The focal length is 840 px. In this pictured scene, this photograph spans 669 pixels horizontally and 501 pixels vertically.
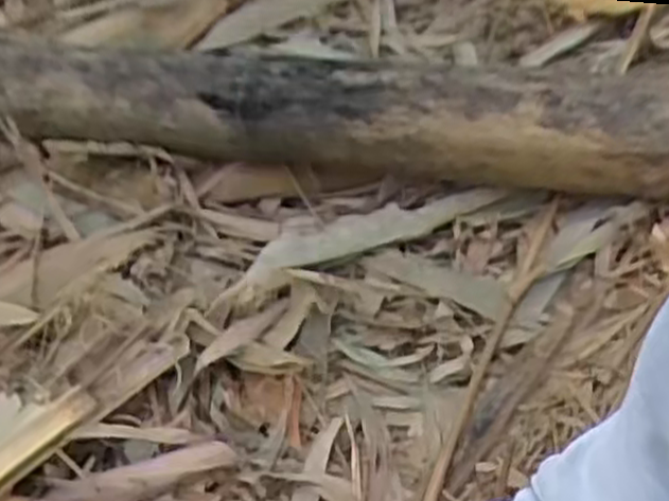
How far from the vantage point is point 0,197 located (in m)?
1.009

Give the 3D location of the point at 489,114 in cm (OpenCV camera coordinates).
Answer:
(14.9, -13.1, 80.2)

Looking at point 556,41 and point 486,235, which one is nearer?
point 486,235

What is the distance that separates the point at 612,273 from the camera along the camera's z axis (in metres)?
0.784

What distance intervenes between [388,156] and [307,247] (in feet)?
0.420

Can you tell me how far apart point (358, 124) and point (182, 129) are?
0.204m

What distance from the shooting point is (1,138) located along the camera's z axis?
0.978 meters

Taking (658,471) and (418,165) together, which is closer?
(658,471)

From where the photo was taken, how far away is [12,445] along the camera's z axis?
28.32 inches

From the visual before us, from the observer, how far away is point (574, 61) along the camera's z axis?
99.8 cm

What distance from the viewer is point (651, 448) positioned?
304mm

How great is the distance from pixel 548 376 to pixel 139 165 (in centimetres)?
53.1

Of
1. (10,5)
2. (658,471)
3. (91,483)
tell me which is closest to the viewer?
(658,471)

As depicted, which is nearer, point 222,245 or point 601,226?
point 601,226

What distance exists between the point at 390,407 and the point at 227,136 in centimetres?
34.5

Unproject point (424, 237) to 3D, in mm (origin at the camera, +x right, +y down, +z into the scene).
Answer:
(95, -13, 875)

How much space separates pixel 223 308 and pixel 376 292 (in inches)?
6.13

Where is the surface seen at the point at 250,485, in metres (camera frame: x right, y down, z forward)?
(-0.074, 0.210, 0.750)

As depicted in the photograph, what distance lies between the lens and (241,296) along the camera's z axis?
0.838 m

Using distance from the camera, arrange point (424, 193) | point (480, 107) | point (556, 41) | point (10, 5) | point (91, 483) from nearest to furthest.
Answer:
point (91, 483) → point (480, 107) → point (424, 193) → point (556, 41) → point (10, 5)

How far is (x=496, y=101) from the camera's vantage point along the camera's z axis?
0.802m

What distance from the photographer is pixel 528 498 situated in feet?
1.242

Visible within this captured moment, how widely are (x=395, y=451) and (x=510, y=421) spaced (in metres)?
0.106
